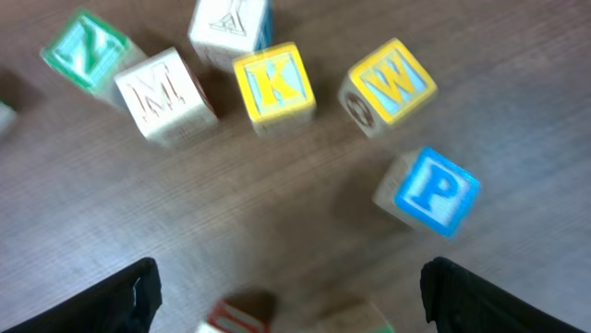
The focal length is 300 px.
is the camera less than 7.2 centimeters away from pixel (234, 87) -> No.
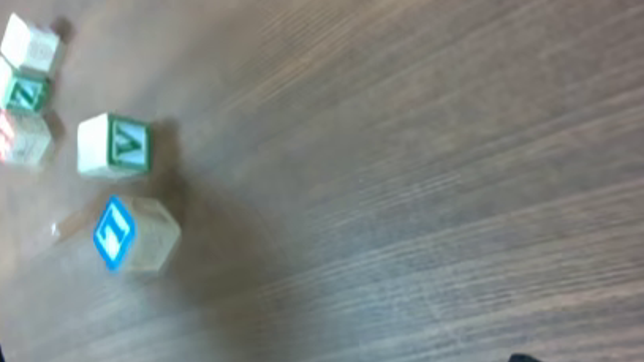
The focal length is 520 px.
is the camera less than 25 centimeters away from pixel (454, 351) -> Yes.
